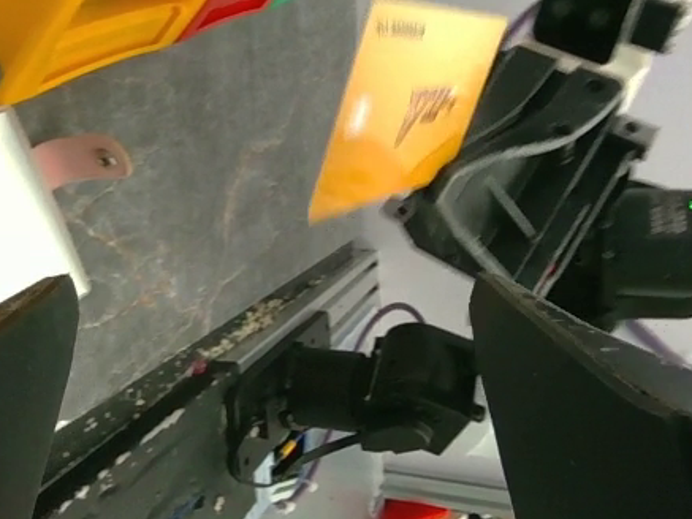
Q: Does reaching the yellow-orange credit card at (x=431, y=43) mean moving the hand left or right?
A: right
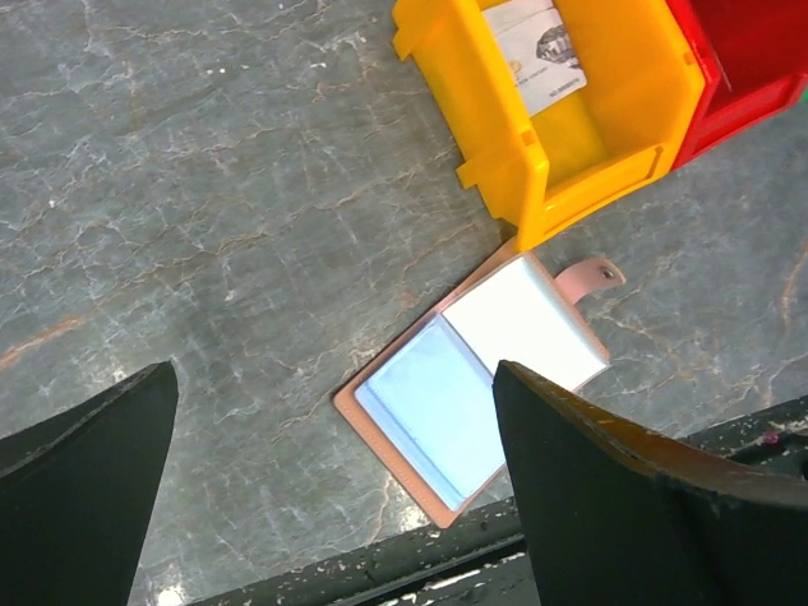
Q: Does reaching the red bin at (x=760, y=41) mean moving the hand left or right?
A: right
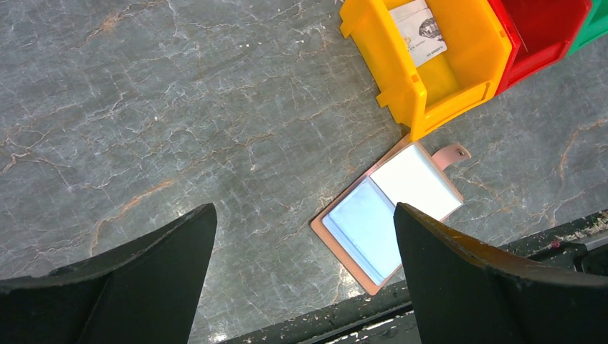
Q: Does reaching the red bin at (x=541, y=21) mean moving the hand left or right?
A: right
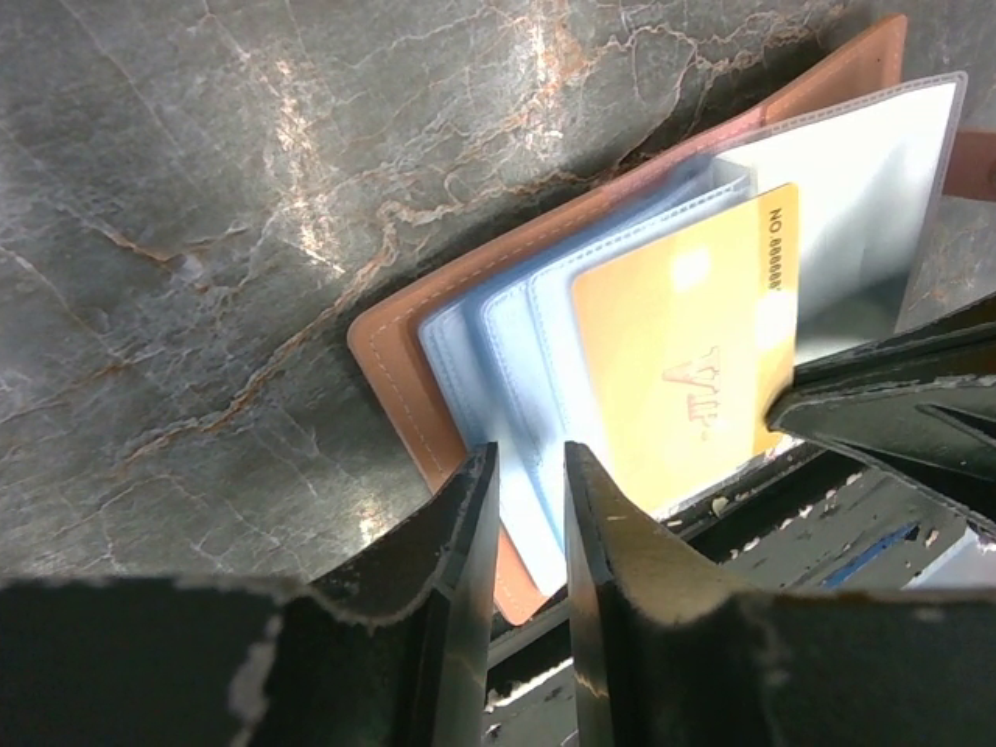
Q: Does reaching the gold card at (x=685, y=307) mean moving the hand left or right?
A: right
